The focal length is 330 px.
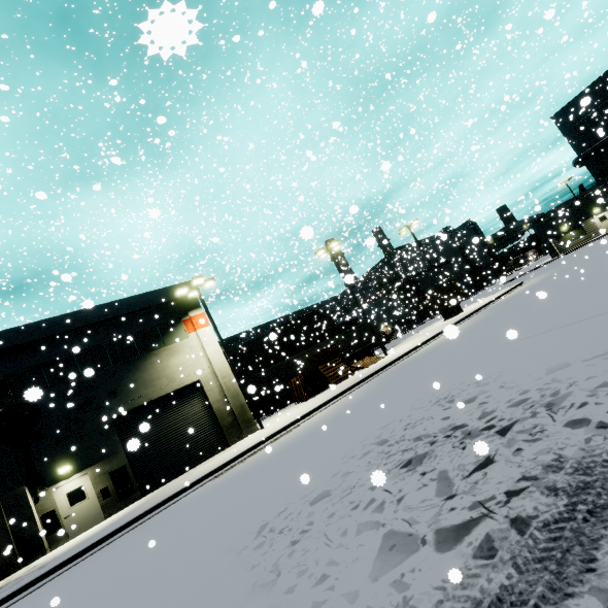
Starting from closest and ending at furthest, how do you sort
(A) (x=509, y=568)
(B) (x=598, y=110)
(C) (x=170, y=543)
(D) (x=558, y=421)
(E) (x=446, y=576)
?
(A) (x=509, y=568) → (E) (x=446, y=576) → (D) (x=558, y=421) → (C) (x=170, y=543) → (B) (x=598, y=110)

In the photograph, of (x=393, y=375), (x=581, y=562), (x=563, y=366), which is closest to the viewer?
(x=581, y=562)

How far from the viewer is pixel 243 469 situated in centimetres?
1168

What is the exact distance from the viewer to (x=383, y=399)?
36.1 ft

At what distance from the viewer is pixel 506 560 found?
2440 mm

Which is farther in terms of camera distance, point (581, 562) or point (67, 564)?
point (67, 564)

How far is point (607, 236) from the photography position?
112 feet

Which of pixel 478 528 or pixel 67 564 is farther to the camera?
pixel 67 564

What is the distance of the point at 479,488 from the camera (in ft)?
11.5

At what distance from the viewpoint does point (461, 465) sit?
4.17 m

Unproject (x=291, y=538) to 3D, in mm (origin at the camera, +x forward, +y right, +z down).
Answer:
(4620, -180, 3365)

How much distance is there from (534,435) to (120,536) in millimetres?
13205

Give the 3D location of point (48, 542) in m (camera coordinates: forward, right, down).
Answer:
(15.23, -11.75, 11.06)

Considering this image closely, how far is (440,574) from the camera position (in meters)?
2.64

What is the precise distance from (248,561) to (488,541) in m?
3.46

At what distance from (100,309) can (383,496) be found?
20346 mm

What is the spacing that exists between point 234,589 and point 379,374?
49.5ft

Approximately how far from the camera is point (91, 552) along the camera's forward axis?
10732mm

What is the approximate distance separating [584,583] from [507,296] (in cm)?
2770

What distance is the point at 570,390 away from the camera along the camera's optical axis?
15.2 feet

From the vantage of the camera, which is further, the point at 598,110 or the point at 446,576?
the point at 598,110

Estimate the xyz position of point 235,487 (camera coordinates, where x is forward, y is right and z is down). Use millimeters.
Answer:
(9539, -1994, 5405)

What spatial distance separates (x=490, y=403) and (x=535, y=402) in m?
0.98
